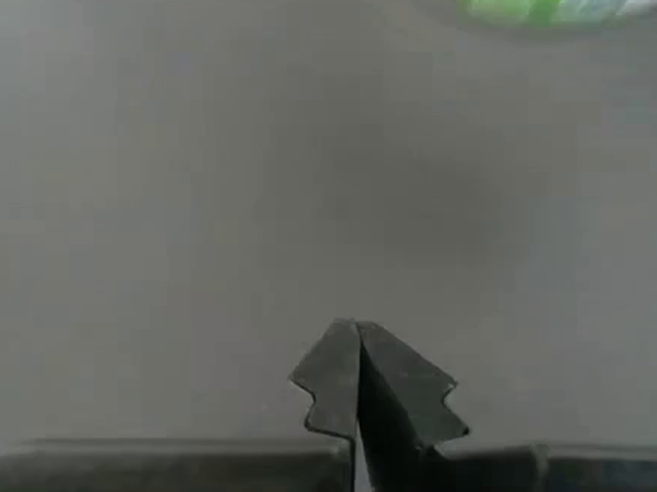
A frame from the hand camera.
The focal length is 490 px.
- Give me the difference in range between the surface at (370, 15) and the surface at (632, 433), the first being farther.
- 0.065 metres
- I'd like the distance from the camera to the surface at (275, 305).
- 0.206 metres
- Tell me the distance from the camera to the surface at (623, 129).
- 0.206 metres
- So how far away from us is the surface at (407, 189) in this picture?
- 0.212 metres
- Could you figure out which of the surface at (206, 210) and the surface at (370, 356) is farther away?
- the surface at (206, 210)
